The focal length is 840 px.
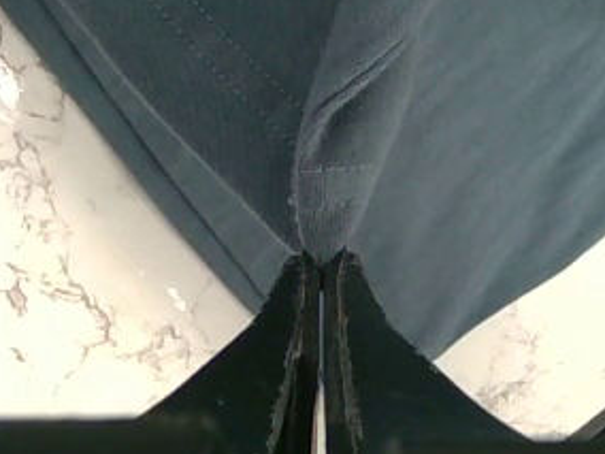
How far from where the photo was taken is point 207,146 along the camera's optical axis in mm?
179

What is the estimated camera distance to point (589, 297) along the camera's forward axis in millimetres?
380

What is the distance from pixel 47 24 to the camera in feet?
0.679

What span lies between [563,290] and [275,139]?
0.237 meters

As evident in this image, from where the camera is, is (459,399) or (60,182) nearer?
(459,399)

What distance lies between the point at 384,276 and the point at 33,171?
0.132 meters

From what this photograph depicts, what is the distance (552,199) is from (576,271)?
5.5cm

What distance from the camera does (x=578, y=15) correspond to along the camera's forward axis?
27.4 cm

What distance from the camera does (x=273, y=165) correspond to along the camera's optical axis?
170mm

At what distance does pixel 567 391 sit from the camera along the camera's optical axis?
0.418 metres

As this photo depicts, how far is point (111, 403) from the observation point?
28.8 cm

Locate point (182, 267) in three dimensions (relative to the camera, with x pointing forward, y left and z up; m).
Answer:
(0.269, 0.038, -0.012)

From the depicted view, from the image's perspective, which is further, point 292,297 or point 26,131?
point 26,131

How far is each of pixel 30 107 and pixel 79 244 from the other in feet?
0.154

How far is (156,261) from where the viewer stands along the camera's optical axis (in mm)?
264

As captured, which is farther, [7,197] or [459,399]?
[7,197]

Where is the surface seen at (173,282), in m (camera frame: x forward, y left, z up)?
(0.271, 0.041, -0.017)

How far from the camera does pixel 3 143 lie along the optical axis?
0.220m

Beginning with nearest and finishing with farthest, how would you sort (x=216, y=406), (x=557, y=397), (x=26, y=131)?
(x=216, y=406), (x=26, y=131), (x=557, y=397)

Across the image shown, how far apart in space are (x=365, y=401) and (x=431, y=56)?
0.193m

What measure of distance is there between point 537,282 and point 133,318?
0.169m

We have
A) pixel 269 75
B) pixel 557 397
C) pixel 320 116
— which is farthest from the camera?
pixel 557 397

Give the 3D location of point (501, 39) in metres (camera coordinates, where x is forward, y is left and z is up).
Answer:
(0.268, -0.065, 0.061)
